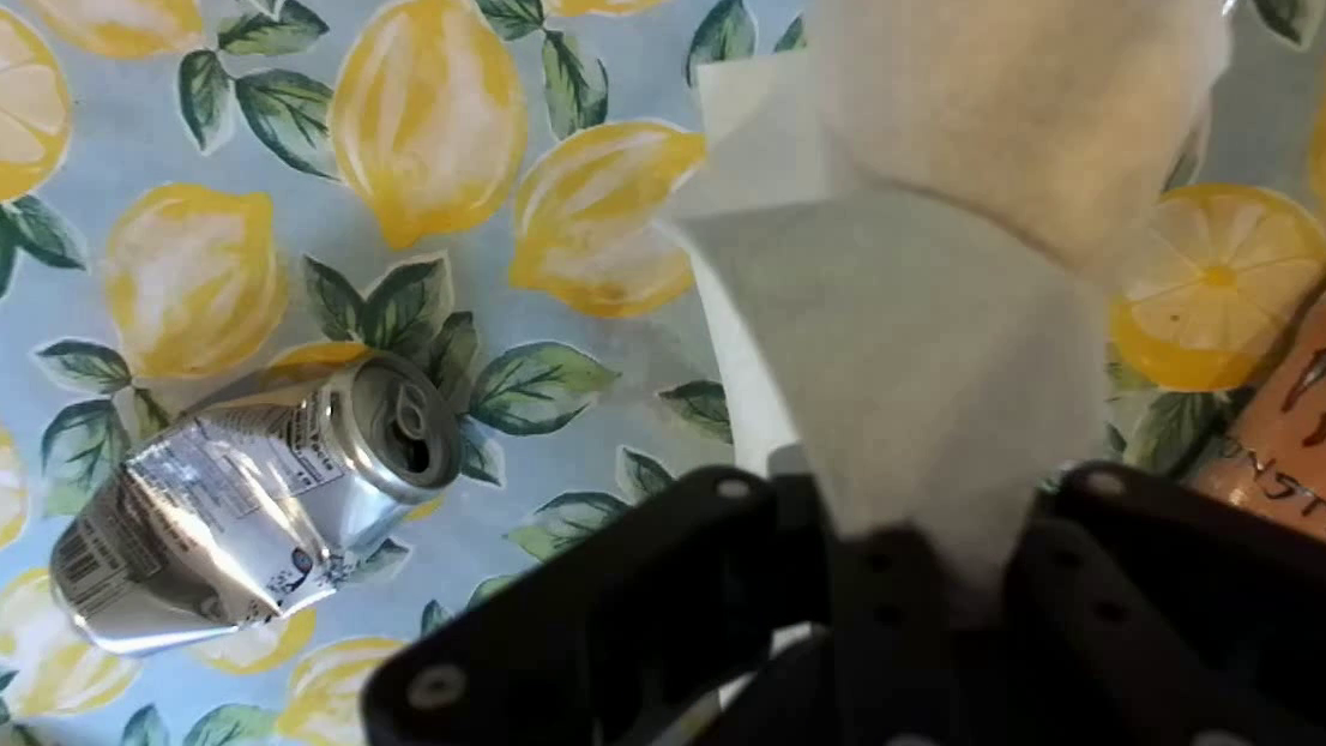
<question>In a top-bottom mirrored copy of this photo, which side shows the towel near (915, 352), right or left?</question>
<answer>Right.</answer>
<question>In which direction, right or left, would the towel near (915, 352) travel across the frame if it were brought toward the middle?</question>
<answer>Left.</answer>
